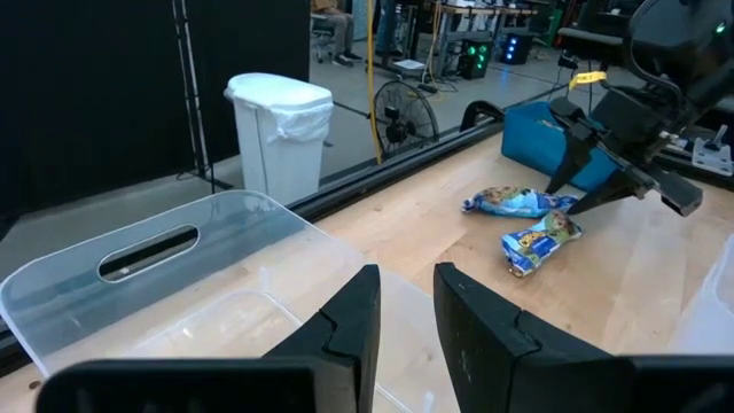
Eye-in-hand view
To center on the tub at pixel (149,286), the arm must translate left.
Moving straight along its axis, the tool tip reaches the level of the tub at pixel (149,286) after 11.6 centimetres.
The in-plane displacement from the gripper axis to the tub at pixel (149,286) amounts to 15.7 centimetres left and 7.6 centimetres down.
